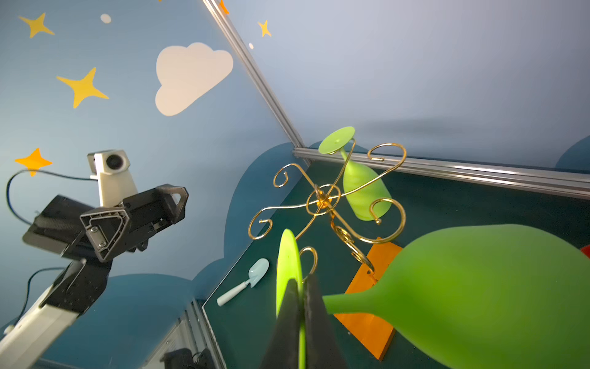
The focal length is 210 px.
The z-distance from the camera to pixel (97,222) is 0.262 m.
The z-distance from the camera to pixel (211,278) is 0.829 m.
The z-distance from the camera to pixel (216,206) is 0.806 m.
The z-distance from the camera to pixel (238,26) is 0.710 m.
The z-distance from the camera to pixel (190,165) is 0.733 m.
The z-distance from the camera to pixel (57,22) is 0.514 m.
